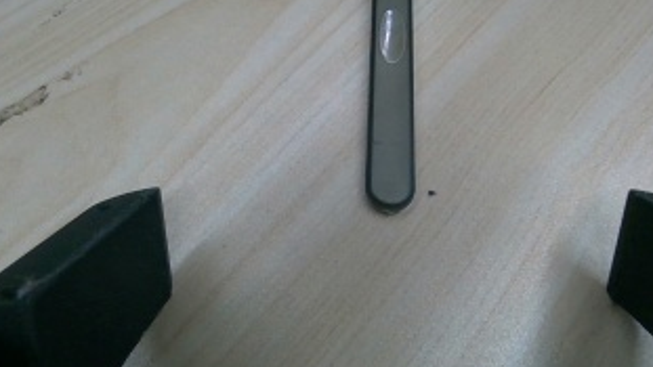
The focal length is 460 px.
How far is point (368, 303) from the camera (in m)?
0.098
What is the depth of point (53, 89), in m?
0.121
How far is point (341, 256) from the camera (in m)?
0.102
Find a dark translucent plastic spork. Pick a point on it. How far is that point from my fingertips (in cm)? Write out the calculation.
Where the fingertips would meet: at (390, 200), depth ≈ 11.2 cm
Dark translucent plastic spork: at (389, 181), depth ≈ 10.6 cm
Forward = object depth - fingertip depth = 10.6 - 11.2 = -0.6 cm
Right of the fingertips ≈ -0.1 cm
Down from the fingertips ≈ -0.5 cm
Straight-line distance = sqrt(forward^2 + right^2 + down^2) = sqrt((-0.6)^2 + (-0.1)^2 + (-0.5)^2) = 0.8 cm
